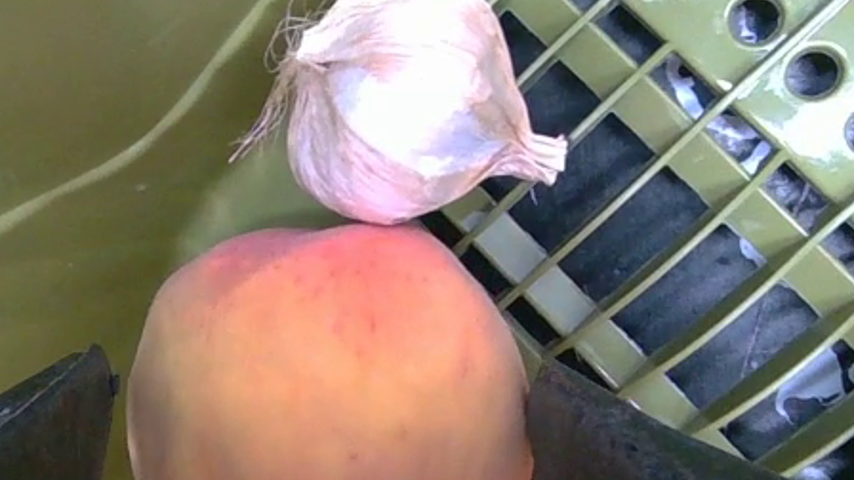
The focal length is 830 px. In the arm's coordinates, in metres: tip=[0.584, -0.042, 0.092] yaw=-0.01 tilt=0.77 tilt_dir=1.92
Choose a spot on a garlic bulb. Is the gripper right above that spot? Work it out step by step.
Garlic bulb: at (401, 92)
Going straight down, the gripper lands at: (315, 374)
Offset right in the picture ≈ 0.014 m
Offset up in the picture ≈ 0.050 m
Picture right, in the arm's axes = (cos(yaw), sin(yaw)) = (cos(-0.01), sin(-0.01)) = (1.000, -0.010)
Picture up, in the arm's axes = (-sin(yaw), cos(yaw)) = (0.010, 1.000)
Move = offset right · picture right + offset up · picture up = 0.014 · (1.000, -0.010) + 0.050 · (0.010, 1.000) = (0.015, 0.050) m
New position = tip + move = (0.584, -0.042) + (0.015, 0.050) = (0.599, 0.008) m
Distance to move = √(0.015² + 0.050²) = 0.052 m
Lined up (within 0.02 m)? 0.052 ≥ 0.02, so no
